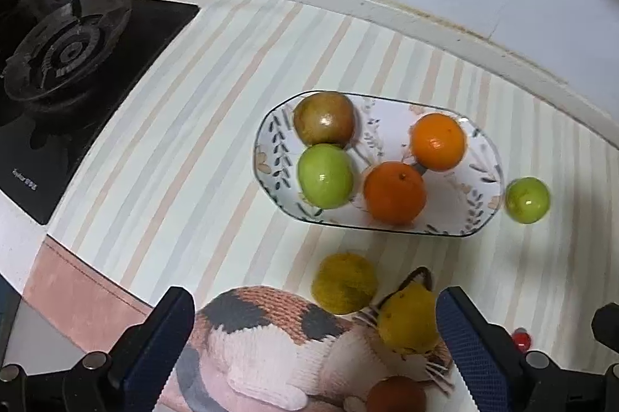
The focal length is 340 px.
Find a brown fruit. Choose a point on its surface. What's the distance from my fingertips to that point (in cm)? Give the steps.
Where the fingertips would meet: pixel (312, 283), depth ≈ 13.1 cm
Brown fruit: pixel (323, 119), depth ≈ 31.9 cm
Ahead = object depth - fingertip depth = 31.9 - 13.1 = 18.8 cm
Right of the fingertips ≈ 1.0 cm
Down from the fingertips ≈ -10.7 cm
Total distance = sqrt(ahead^2 + right^2 + down^2) = sqrt(18.8^2 + 1.0^2 + (-10.7)^2) = 21.7 cm
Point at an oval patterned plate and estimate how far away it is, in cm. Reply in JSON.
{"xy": [485, 174], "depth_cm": 35.9}
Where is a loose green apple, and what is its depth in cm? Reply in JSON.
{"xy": [527, 200], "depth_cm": 32.2}
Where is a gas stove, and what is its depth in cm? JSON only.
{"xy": [57, 64], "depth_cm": 39.9}
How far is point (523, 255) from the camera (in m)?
0.344
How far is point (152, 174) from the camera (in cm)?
36.0
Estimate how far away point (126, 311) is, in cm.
30.2
